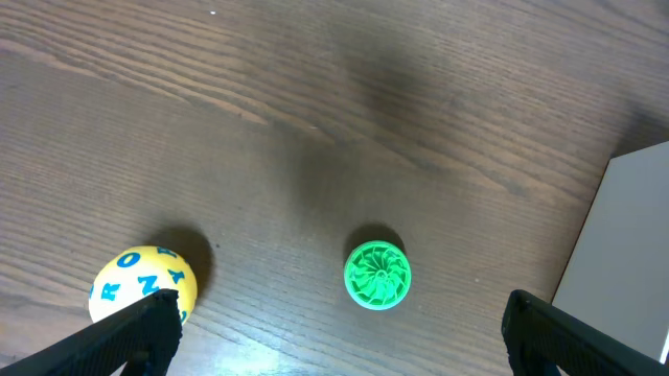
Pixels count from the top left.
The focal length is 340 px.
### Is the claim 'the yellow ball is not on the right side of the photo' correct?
Yes

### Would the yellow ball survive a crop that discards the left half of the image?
No

